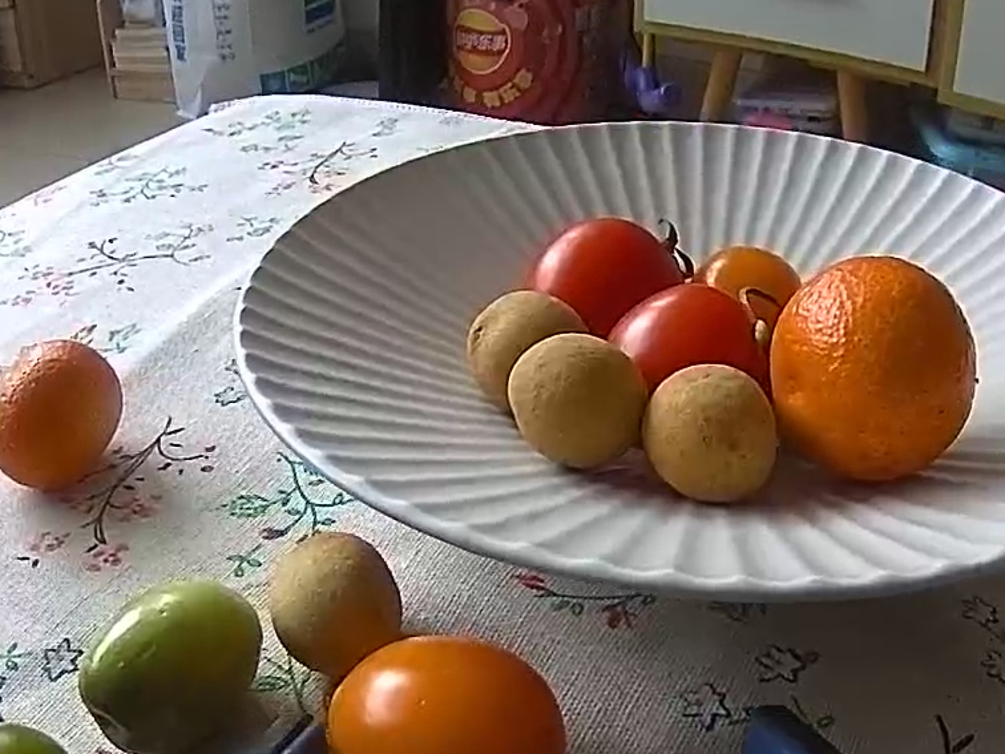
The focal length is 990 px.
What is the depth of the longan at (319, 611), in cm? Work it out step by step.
Physical size ≈ 2.3 cm
Opposite edges: (278, 640), (387, 565)
Size in pixels = √((387 − 278)² + (640 − 565)²) = 132 px
Depth = focal length × physical size / size in pixels = 990 × 2.3 / 132 = 17.2 cm
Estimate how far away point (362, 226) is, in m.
0.246
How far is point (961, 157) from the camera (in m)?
1.036
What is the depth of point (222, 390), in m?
0.255
